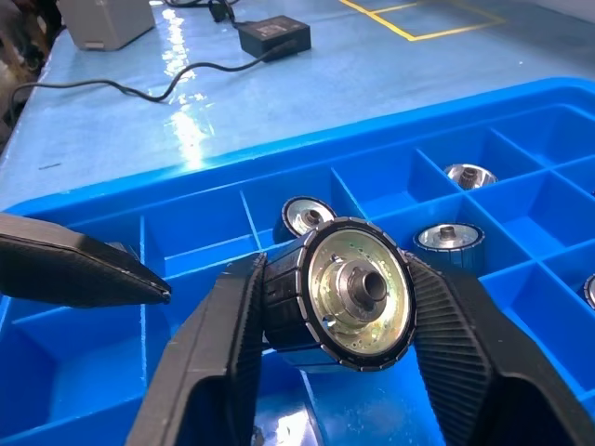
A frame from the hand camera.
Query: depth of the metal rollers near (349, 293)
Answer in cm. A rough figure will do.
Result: 8 centimetres
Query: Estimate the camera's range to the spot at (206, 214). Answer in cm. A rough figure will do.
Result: 19 centimetres
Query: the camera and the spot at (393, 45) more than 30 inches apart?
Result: No
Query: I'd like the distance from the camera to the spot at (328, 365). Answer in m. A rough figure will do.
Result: 0.08 metres
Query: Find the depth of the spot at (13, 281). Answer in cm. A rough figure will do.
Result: 10 centimetres
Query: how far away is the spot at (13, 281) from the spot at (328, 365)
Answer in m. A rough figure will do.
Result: 0.09 metres
